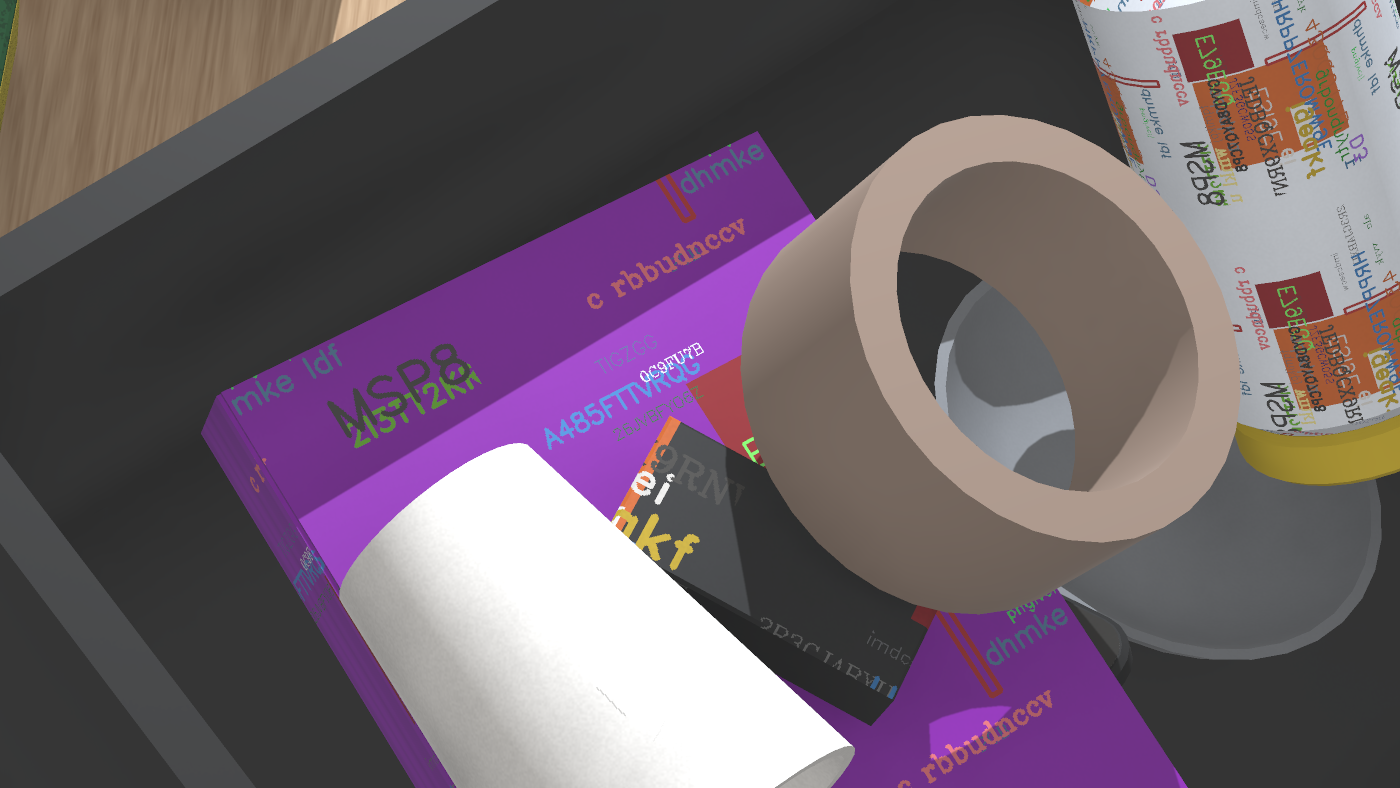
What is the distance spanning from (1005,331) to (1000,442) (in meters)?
0.031

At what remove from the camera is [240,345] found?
28.64 inches

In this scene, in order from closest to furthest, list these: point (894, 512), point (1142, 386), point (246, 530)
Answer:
point (894, 512) → point (1142, 386) → point (246, 530)

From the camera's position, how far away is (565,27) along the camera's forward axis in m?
0.696

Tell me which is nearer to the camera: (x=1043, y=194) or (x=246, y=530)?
(x=1043, y=194)

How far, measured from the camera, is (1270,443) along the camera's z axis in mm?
761

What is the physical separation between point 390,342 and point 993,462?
0.467 ft

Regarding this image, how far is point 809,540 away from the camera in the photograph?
0.667m

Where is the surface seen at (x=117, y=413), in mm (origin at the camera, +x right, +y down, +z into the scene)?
(-135, 5, 707)

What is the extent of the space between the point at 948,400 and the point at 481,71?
0.155 metres

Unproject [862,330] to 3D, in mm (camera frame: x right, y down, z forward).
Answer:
(33, -13, 624)

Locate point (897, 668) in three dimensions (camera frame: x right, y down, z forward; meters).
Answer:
(0.043, 0.059, 0.660)

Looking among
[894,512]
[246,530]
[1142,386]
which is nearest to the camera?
[894,512]

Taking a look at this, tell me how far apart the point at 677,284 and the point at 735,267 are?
0.015 meters

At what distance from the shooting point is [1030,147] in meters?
0.664

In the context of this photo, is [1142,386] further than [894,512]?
Yes

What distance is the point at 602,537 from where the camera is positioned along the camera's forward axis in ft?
2.038

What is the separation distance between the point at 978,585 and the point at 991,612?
22mm

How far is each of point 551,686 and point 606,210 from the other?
15.0cm

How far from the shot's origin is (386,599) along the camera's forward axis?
0.617 m

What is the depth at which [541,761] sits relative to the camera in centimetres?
59.7

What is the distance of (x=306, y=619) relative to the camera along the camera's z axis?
762 mm
